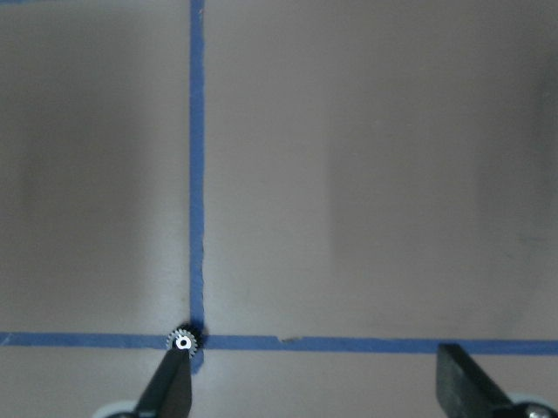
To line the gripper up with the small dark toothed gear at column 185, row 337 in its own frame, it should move 3.0 inches to the left and 1.6 inches down.
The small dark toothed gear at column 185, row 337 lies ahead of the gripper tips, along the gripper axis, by 4.2 inches.
